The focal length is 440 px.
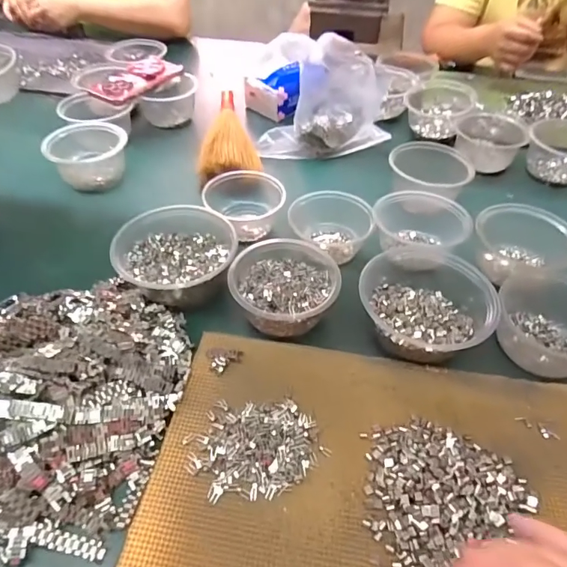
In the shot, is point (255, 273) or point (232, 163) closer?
point (255, 273)

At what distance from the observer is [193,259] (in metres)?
0.52

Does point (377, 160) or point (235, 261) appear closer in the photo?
point (235, 261)

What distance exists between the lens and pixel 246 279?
0.47m

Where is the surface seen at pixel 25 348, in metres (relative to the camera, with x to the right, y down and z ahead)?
(-0.226, 0.057, 0.385)

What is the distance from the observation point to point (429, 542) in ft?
1.08

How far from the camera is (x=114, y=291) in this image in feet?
1.64

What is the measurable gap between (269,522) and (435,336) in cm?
23.2

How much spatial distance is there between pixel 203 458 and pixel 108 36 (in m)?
1.16

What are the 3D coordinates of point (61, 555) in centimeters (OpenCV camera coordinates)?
(-16.7, 20.4, 33.0)

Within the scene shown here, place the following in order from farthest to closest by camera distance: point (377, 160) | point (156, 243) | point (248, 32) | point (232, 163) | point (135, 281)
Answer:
1. point (248, 32)
2. point (377, 160)
3. point (232, 163)
4. point (156, 243)
5. point (135, 281)

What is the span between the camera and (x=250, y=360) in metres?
0.45

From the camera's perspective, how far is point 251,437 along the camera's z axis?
382 millimetres

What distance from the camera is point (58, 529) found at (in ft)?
1.11

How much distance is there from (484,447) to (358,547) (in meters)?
0.15

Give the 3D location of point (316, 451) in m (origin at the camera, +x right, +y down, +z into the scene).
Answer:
(0.029, 0.146, 0.382)

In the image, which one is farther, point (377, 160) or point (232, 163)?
point (377, 160)

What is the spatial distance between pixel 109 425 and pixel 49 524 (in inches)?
3.18

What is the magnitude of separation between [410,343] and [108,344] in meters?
0.29

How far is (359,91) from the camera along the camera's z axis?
752mm

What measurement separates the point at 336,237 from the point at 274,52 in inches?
16.27

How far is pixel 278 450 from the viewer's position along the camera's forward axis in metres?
0.38

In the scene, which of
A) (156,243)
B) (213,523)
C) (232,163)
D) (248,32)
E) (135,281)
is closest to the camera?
(213,523)
